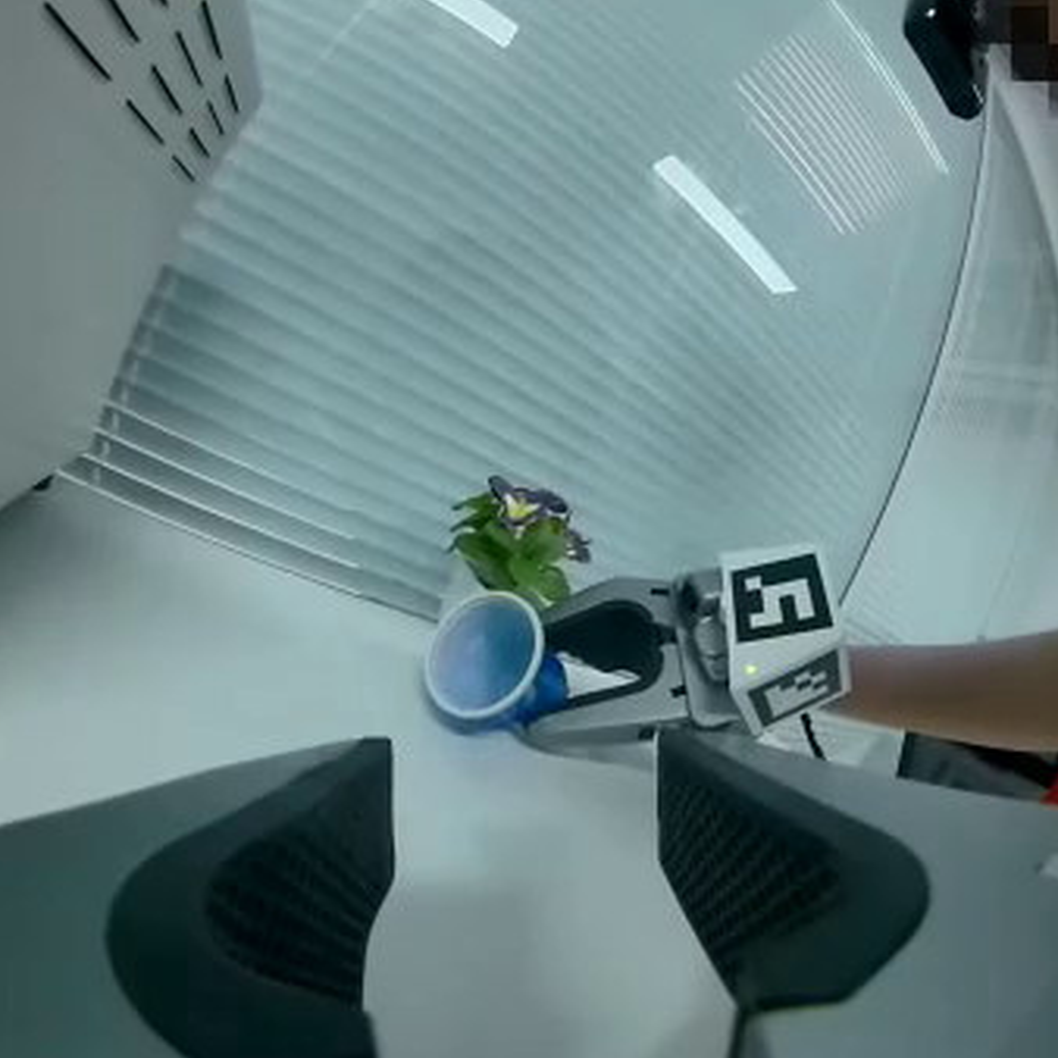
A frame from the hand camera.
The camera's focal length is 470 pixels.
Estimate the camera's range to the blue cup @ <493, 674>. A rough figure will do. roughly 0.27 meters
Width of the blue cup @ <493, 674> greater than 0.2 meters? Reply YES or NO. NO
